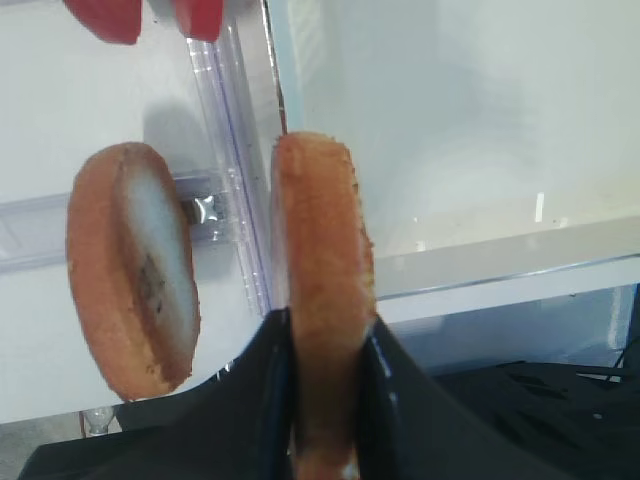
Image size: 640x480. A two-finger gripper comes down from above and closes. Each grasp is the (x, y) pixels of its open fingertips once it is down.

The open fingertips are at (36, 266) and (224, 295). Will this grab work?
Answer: Yes

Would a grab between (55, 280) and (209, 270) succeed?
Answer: Yes

